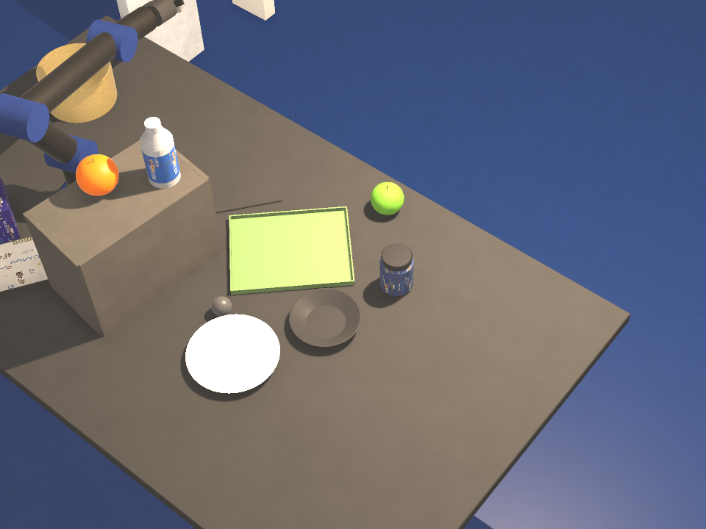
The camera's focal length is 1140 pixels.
Question: What's the z-distance of the ball @ <221, 306> from the camera? I need it in feet.
Answer: About 7.4 ft.

Question: Depth estimate for the plate @ <232, 353>, please. I need it in feet.
Answer: About 7.3 ft.

Question: What distance is the tray @ <290, 250> from the camera at? I need it in feet.
Answer: About 7.8 ft.

Question: what is distance of the bottle @ <159, 154> to the camera
I need it in feet.
Answer: About 7.0 ft.

Question: What is the depth value of the spot at pixel <308, 253>? I need it in feet.
Answer: About 7.8 ft.

Question: Calculate the distance from the spot at pixel <350, 48> to the plate @ <232, 353>. I need it in feet.
Answer: About 6.8 ft.

Question: Depth estimate for the spot at pixel <61, 278>, please. I need it in feet.
Answer: About 7.3 ft.

